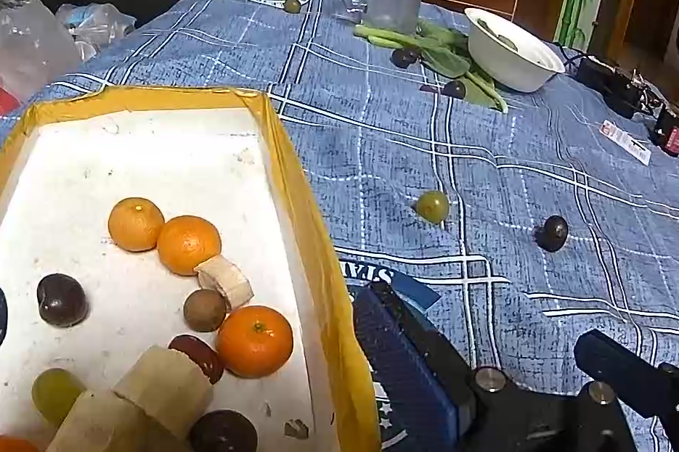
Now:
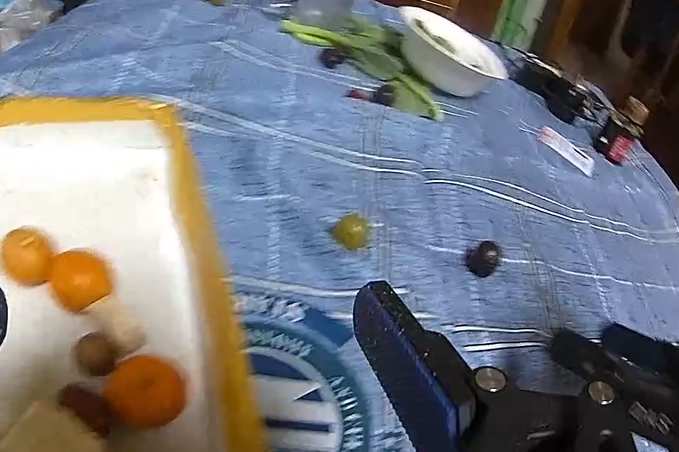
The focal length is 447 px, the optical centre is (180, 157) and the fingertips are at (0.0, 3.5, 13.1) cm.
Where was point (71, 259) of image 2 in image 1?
[181, 224]
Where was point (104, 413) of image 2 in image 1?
[215, 361]
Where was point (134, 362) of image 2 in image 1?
[245, 312]
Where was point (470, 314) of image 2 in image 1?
[542, 284]
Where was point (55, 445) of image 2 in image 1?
[163, 393]
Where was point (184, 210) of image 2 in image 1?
[280, 185]
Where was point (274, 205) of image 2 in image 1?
[359, 185]
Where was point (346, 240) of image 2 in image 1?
[427, 213]
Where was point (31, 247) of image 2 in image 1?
[141, 215]
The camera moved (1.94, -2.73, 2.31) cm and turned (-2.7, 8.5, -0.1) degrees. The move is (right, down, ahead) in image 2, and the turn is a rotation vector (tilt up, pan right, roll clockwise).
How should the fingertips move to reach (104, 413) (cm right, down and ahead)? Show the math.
In image 1: (215, 361)
Lens distortion: too large to triangulate
Estimated depth ≈ 16.8 cm
Right of the camera ≈ -3.3 cm
Down from the camera ≈ 11.1 cm
Offset = (right, down, depth) − fingertips = (-3.3, 11.1, 16.8) − (0.0, 3.5, 13.1) = (-3.3, 7.6, 3.7) cm
Between the fingers? no
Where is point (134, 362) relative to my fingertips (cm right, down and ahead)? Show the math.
In image 1: (245, 312)
Lens distortion: too large to triangulate
Estimated depth ≈ 18.1 cm
Right of the camera ≈ -2.0 cm
Down from the camera ≈ 9.0 cm
Offset = (right, down, depth) − fingertips = (-2.0, 9.0, 18.1) − (0.0, 3.5, 13.1) = (-2.0, 5.5, 5.0) cm
Between the fingers? no
